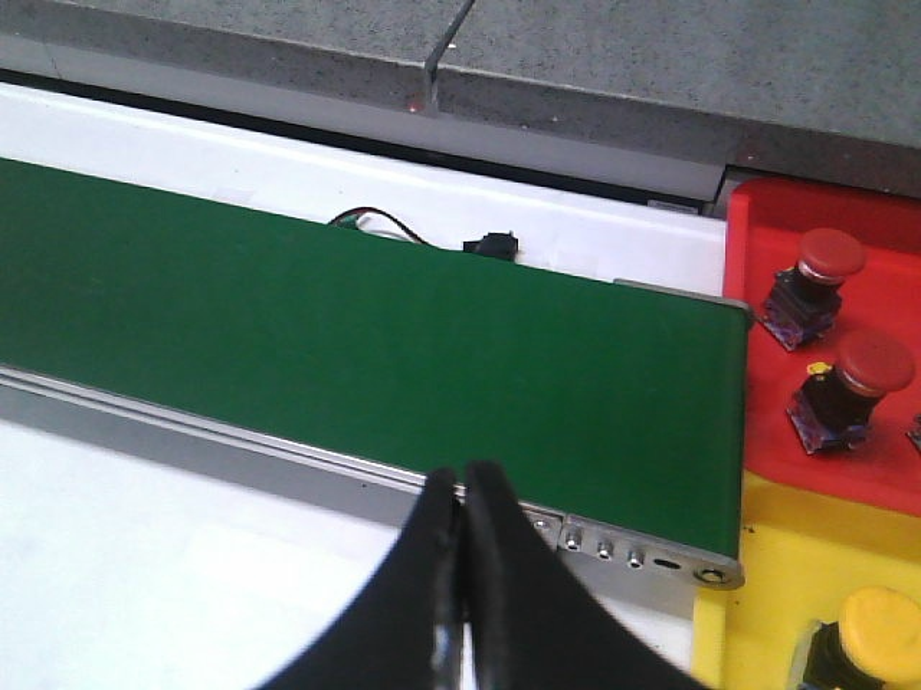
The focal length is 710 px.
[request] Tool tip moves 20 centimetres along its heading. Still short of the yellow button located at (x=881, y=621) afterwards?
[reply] no
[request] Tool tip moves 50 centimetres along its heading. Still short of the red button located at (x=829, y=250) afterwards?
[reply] no
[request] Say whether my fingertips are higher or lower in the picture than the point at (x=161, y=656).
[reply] higher
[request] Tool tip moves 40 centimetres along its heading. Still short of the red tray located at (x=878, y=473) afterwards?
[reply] no
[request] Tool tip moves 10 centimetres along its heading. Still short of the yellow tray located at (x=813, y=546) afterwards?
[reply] yes
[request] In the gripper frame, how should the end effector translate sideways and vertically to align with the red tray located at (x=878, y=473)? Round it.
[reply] 23 centimetres to the right; 15 centimetres down
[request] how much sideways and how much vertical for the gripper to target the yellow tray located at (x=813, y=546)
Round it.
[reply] 19 centimetres to the right; 17 centimetres down
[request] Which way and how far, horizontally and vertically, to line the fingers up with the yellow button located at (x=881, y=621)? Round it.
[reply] 17 centimetres to the right; 14 centimetres down
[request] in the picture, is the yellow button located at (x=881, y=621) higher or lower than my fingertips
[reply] lower
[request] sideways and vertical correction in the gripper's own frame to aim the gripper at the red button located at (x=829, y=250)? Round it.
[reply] 21 centimetres to the right; 3 centimetres down
